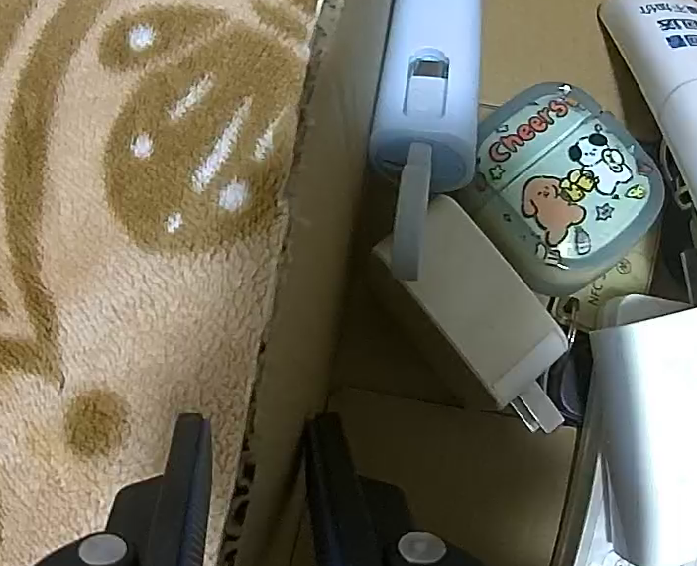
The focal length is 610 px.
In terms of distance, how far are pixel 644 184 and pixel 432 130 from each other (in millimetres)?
66

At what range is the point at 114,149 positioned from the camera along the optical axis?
21.0 cm

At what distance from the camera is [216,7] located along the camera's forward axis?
0.733 feet

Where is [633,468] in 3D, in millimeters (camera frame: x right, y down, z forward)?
(69, 44, 131)

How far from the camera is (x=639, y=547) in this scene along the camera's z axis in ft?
0.42

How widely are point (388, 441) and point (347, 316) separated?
38 mm

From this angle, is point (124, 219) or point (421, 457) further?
point (124, 219)

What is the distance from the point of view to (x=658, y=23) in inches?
6.63

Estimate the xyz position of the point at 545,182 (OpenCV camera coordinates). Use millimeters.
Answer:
(54, -27, 160)

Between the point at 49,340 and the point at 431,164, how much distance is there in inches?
5.48

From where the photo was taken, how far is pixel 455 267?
0.476 feet

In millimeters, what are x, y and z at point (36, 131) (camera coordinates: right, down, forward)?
(-122, -61, 215)

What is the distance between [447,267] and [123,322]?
109 mm

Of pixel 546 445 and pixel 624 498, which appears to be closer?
pixel 624 498

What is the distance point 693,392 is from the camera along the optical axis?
0.13m

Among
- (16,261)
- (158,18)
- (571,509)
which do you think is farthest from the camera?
(158,18)

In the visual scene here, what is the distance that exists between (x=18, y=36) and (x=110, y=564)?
246 mm

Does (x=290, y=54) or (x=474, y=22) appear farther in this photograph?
(x=290, y=54)

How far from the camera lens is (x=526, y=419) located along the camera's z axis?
0.17 metres

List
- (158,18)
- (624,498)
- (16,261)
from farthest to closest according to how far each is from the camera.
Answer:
(158,18) → (16,261) → (624,498)

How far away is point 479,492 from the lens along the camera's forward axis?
6.61 inches

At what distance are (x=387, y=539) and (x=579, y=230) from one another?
106 mm

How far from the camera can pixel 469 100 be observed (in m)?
0.15
